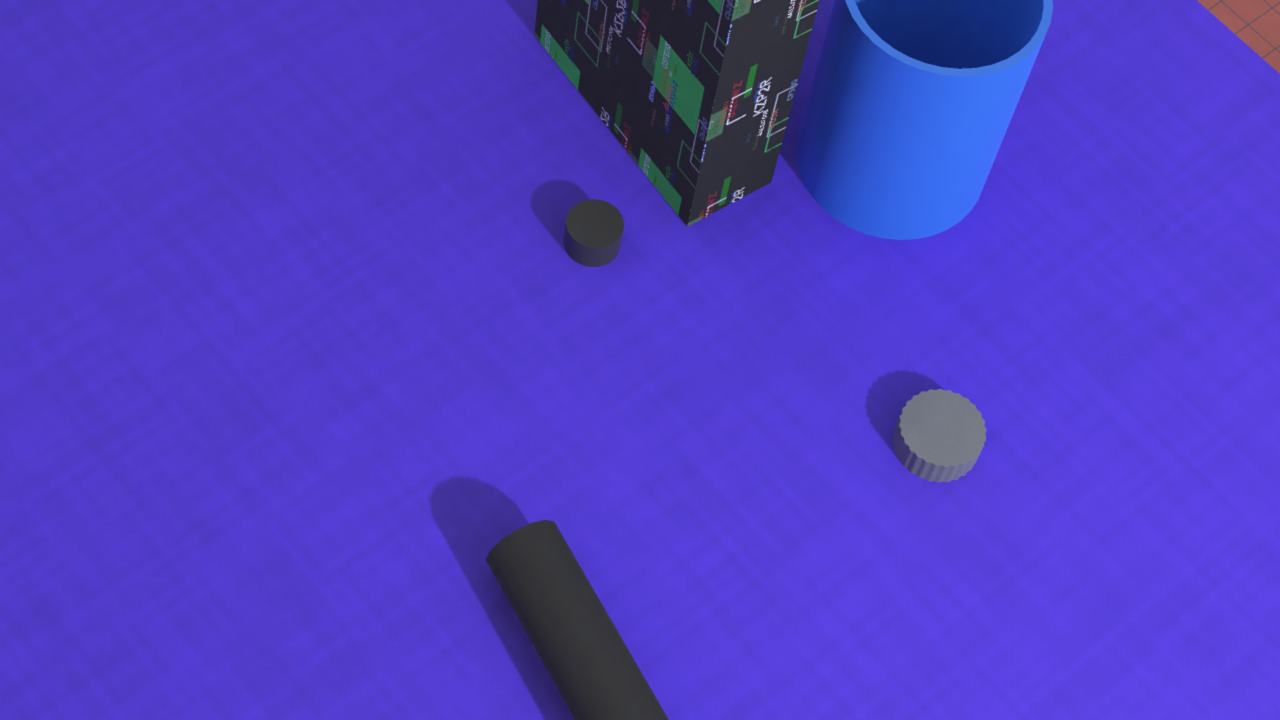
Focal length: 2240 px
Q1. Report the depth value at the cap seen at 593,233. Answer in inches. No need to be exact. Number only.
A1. 30

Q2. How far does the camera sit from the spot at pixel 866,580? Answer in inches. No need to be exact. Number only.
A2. 28

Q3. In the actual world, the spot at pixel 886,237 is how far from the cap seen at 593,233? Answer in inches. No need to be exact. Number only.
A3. 4

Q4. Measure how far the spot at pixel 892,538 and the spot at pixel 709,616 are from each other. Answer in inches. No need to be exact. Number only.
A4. 3

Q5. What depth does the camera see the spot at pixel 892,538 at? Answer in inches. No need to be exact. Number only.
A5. 29

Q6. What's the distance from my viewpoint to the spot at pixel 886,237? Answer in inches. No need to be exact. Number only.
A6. 31

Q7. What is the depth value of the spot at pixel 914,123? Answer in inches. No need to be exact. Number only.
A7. 29

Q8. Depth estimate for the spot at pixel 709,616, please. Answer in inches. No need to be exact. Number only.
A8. 28

